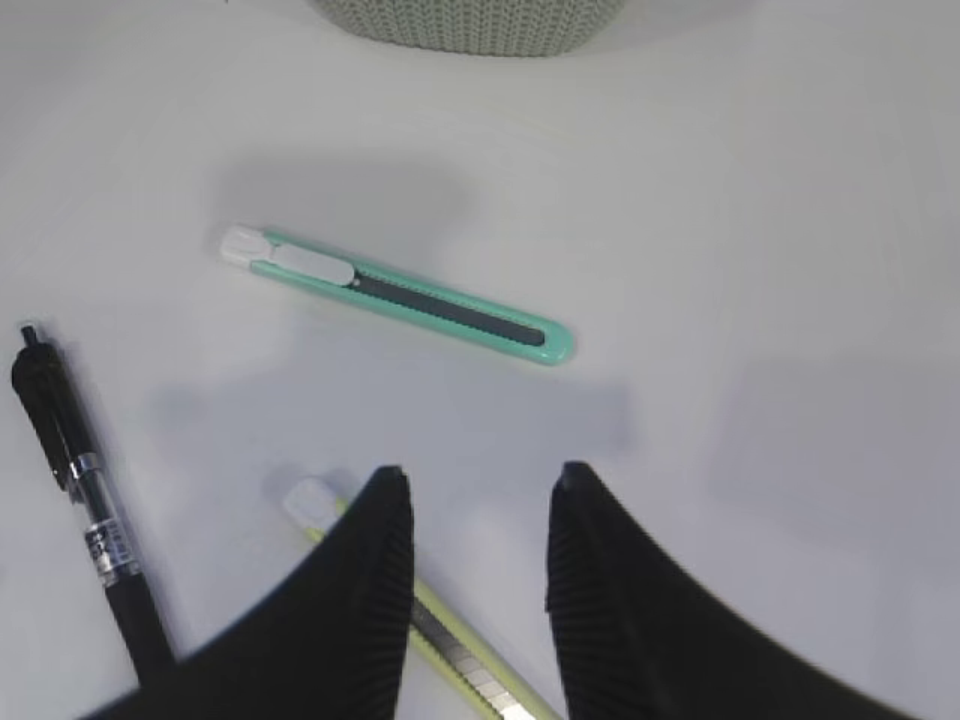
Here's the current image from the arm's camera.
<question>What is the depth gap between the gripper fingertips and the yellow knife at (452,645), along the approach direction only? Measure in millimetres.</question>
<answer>69 millimetres in the pointing direction.</answer>
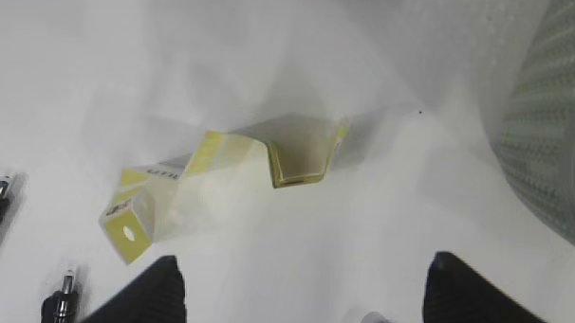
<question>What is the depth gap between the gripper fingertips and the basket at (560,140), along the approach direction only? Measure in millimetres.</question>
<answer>27 millimetres in the pointing direction.</answer>
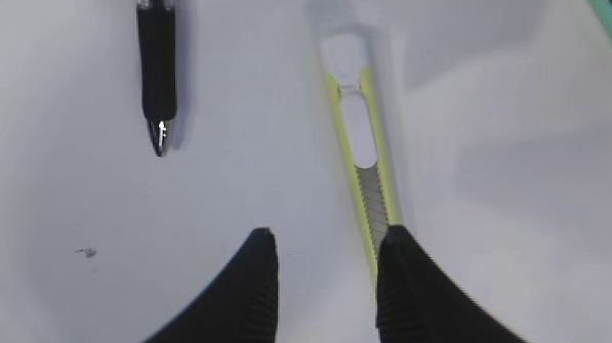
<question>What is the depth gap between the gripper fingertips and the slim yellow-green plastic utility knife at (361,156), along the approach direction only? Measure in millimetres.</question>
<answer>54 millimetres in the pointing direction.</answer>
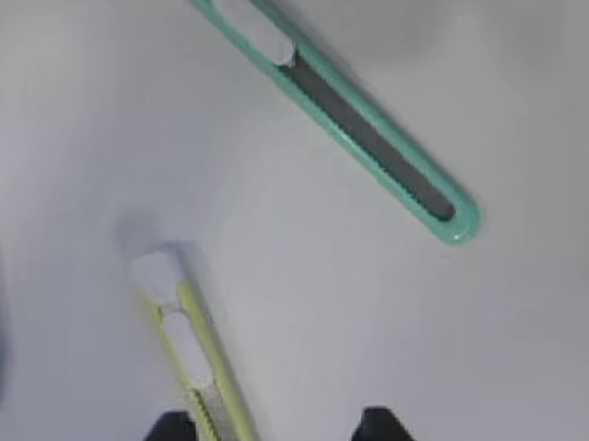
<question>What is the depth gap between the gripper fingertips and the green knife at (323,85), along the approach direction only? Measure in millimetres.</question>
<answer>139 millimetres in the pointing direction.</answer>
